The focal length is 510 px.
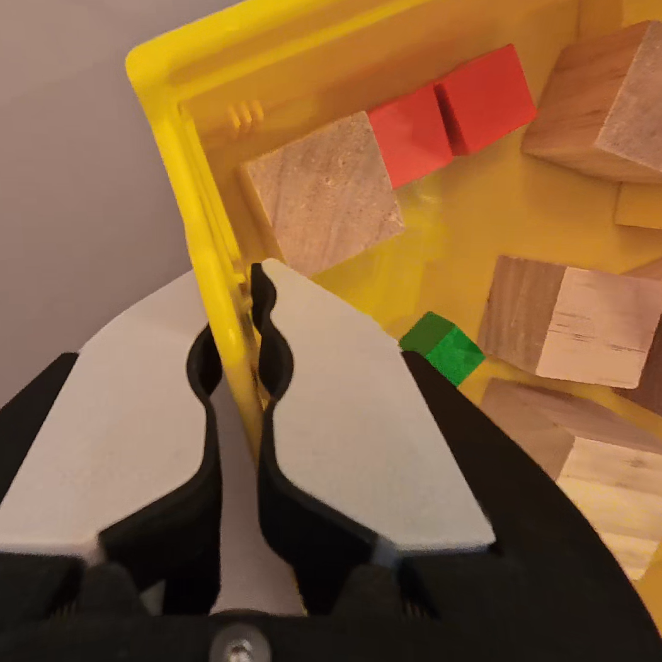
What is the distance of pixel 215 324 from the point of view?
0.101 meters

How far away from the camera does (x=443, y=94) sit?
0.169 m

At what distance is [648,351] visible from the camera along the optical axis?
7.84 inches

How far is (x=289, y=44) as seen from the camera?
105 mm

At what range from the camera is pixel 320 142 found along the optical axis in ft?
0.491

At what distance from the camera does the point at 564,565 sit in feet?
0.223

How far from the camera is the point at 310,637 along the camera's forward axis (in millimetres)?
52

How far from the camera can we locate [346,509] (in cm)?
6.9

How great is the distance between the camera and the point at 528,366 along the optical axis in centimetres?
19.7
